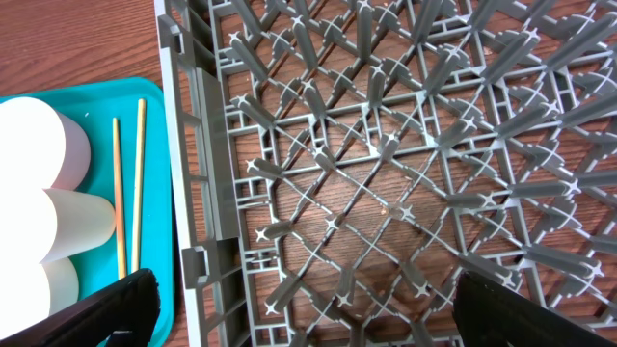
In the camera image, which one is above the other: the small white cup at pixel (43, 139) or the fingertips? The small white cup at pixel (43, 139) appears above the fingertips in the camera image.
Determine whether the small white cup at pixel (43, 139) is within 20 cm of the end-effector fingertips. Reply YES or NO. NO.
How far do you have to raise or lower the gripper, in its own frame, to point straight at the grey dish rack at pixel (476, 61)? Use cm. The gripper should go 4.5 cm up.
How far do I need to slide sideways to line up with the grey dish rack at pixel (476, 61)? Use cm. 15.9 cm right or so.
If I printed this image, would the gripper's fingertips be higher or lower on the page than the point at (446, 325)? In the image, the gripper's fingertips appear higher than the point at (446, 325).
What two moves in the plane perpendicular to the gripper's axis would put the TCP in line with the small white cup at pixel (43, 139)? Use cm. Shift 27.8 cm left and 3.3 cm down.
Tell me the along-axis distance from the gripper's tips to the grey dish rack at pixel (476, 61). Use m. Looks like 0.239 m.
